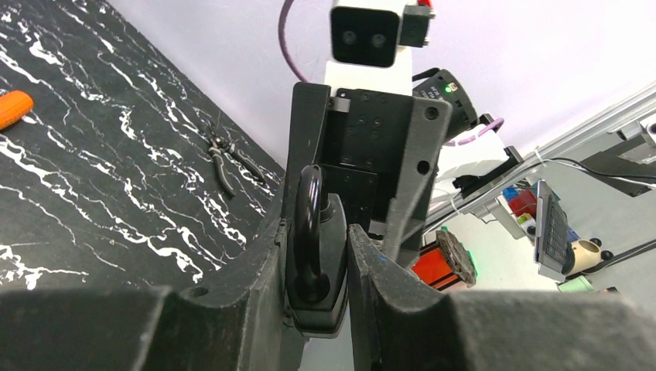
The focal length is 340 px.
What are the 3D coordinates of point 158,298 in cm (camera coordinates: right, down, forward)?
(-1.7, 1.1, 3.4)

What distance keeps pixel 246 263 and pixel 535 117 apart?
0.774 meters

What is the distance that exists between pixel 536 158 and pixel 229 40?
69.8cm

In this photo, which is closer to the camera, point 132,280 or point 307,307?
point 307,307

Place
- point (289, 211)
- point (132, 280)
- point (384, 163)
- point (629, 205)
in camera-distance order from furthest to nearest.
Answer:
point (629, 205) → point (132, 280) → point (384, 163) → point (289, 211)

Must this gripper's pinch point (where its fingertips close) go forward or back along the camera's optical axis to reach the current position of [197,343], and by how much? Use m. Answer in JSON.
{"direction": "back", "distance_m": 0.105}

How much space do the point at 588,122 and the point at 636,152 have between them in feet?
0.386

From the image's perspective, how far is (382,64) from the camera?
21.4 centimetres

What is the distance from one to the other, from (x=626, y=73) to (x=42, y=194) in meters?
0.945

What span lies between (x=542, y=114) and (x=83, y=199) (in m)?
0.814

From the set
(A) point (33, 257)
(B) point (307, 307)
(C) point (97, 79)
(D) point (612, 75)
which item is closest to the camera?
(B) point (307, 307)

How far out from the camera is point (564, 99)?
66.1cm

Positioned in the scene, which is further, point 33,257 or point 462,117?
point 33,257

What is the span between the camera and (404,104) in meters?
0.202

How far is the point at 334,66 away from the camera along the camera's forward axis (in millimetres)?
225

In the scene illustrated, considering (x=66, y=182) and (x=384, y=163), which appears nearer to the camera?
(x=384, y=163)

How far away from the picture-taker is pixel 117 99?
529 millimetres

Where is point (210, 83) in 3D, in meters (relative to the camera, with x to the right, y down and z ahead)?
(-0.247, -0.231, 0.735)

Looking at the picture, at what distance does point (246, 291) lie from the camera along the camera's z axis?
7.2 cm

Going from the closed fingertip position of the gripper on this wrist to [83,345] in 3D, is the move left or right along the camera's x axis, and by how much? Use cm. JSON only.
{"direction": "left", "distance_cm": 2.0}

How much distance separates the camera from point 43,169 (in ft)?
1.265

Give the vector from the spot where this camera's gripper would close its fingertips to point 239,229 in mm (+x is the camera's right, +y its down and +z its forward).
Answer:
(-139, 52, 424)

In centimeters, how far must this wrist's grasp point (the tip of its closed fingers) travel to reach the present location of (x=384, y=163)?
8.2

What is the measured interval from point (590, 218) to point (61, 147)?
11.453 feet

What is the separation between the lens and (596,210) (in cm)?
276.9

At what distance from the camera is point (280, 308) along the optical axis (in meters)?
0.102

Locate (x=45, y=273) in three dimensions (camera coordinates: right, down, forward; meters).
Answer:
(-0.278, 0.085, 0.331)
